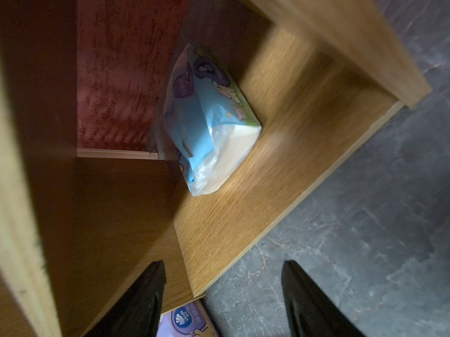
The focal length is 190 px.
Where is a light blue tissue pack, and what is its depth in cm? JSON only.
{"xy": [211, 124], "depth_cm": 15.1}
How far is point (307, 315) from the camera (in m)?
0.064
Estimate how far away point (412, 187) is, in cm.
10.6
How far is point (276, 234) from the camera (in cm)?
17.8
